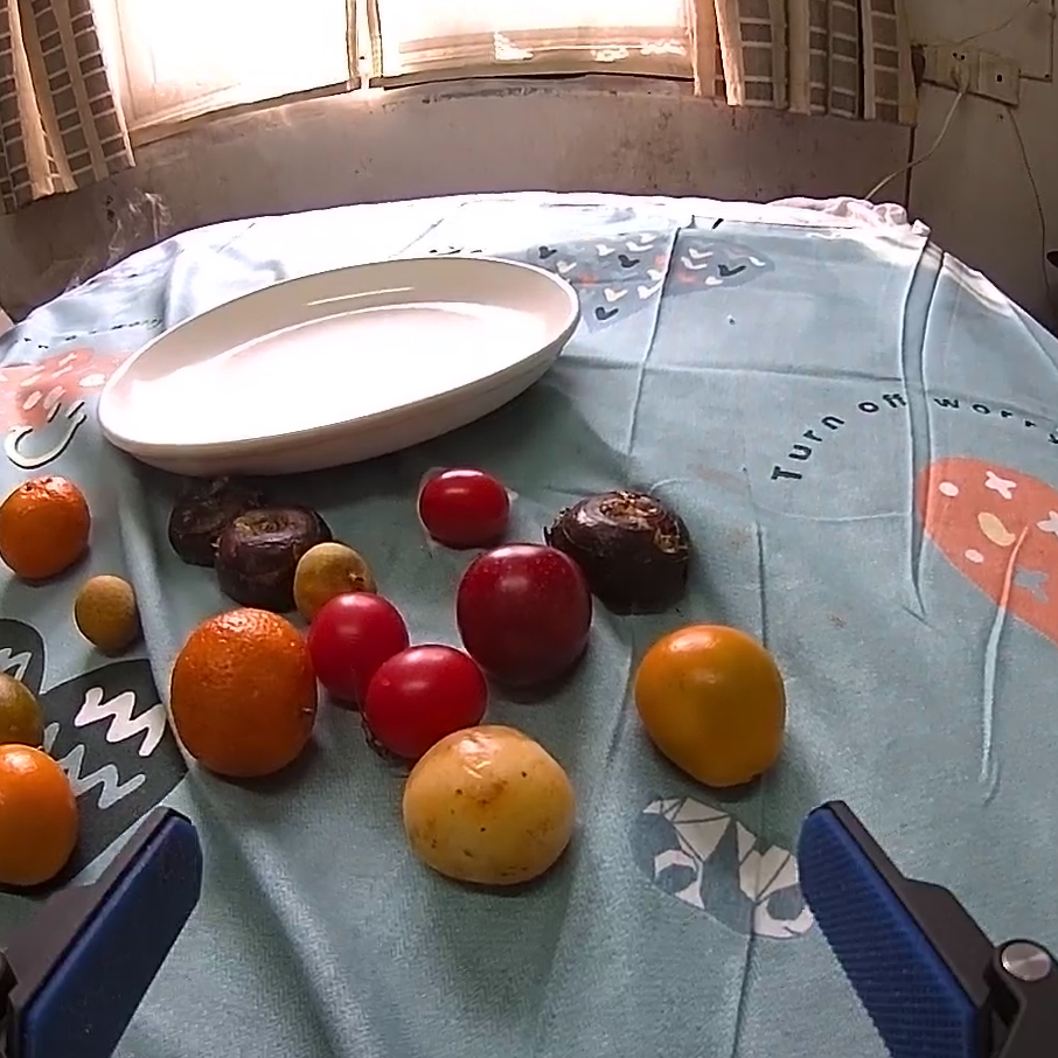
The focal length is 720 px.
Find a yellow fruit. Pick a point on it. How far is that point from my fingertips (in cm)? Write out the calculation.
Where the fingertips would meet: at (510, 804), depth ≈ 12.9 cm
Yellow fruit: at (487, 806), depth ≈ 14.5 cm
Ahead = object depth − fingertip depth = 14.5 − 12.9 = 1.6 cm
Right of the fingertips ≈ -0.5 cm
Down from the fingertips ≈ 0.5 cm
Straight-line distance = √(ahead² + right² + down²) = √(1.6² + (-0.5)² + 0.5²) = 1.7 cm
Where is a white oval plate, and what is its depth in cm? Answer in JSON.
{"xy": [514, 290], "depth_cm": 39.6}
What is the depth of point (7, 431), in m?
0.372
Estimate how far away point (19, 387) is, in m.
0.420
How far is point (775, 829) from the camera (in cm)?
16.1
